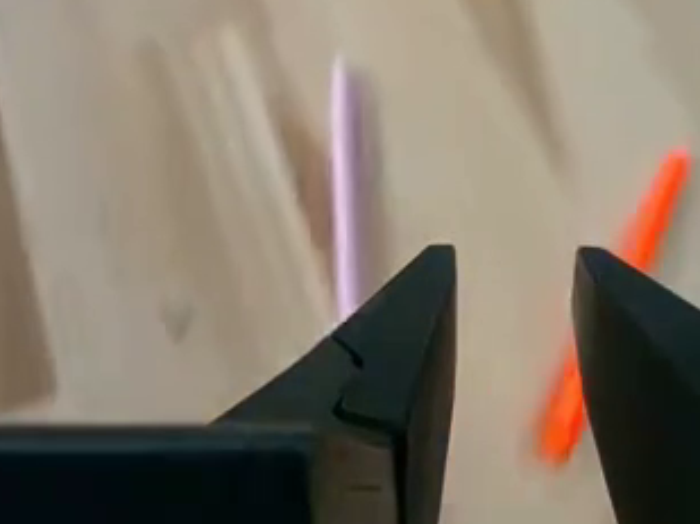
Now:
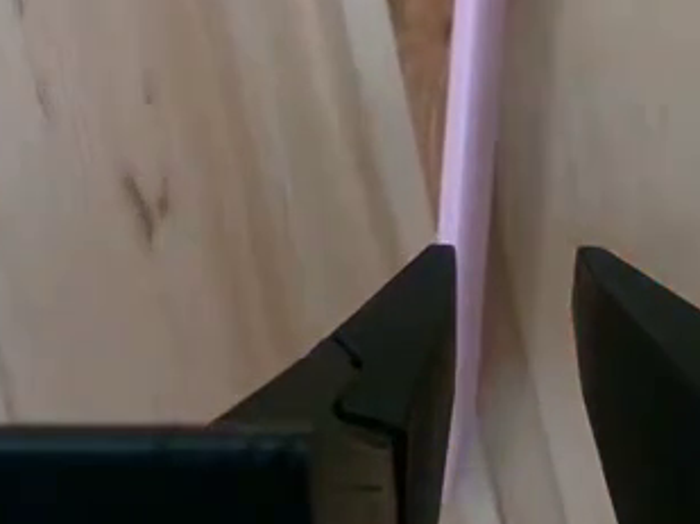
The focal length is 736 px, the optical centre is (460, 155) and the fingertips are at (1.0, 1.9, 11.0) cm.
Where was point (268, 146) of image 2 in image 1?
[243, 287]
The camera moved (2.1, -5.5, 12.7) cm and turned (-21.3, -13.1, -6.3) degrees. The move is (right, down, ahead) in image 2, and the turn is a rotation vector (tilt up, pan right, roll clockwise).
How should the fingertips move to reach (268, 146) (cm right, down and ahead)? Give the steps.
Match in image 1: (243, 287)
Lens distortion: small
Corrected for the turn = (243, 287) rotated by (21.3, 13.1, 6.3) degrees = (420, -5)
Shift in x = 420 - 268 = 152 px
Pixels from centre = 420 - 460 = -40 px
Depth = (focal length × move right - pixels from centre × move ahead) / shift = (736 × 2.1 - (-40) × 12.7) / 152 = (1545.6 - (-508)) / 152 = 2053.6 / 152 = 13.5 cm
Right of the camera = (x - centre x) × depth / focal length = (268 - 460) × 13.5 / 736 = -3.5 cm
Down from the camera = (y - centre y) × depth / focal length = (146 - 155) × 13.5 / 736 = -0.2 cm
Offset = (right, down, depth) - fingertips = (-3.5, -0.2, 13.5) - (1.0, 1.9, 11.0) = (-4.5, -2.1, 2.5) cm
Is that point where the fingertips would close? no
